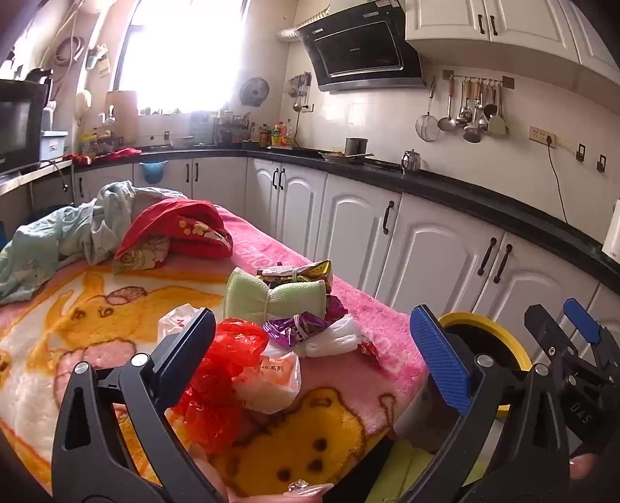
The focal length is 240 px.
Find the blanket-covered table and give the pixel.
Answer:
(58, 310)

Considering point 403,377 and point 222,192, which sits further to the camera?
point 222,192

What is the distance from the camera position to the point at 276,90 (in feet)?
6.680

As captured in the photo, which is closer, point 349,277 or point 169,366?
point 169,366

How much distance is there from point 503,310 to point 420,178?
69.8cm

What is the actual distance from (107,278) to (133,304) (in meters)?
0.115

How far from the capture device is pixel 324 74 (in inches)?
59.59

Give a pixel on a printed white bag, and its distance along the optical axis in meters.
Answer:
[271, 383], 0.178 meters

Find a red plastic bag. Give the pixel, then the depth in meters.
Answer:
[229, 360], 0.169 meters

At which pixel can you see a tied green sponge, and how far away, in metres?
(271, 298), 0.297 metres

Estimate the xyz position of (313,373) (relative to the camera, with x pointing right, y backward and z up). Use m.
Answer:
(0.005, -0.256, -0.152)

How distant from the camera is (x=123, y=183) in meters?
0.459

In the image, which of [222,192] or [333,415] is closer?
[333,415]

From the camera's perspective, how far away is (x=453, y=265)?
0.693m

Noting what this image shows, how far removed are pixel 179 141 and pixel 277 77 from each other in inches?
47.59

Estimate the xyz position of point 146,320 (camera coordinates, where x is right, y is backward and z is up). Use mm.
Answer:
(-238, -276, -108)

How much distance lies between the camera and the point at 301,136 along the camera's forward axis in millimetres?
2013

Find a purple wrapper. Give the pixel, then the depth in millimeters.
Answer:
(298, 329), 268 millimeters

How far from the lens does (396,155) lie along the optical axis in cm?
135.5

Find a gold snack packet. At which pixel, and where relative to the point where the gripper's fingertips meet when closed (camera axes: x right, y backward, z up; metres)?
(302,273), offset (-0.010, -0.205, -0.004)

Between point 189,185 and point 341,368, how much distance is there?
1566 mm

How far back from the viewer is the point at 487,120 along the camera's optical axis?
81.5 centimetres

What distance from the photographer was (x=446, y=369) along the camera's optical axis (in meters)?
0.072
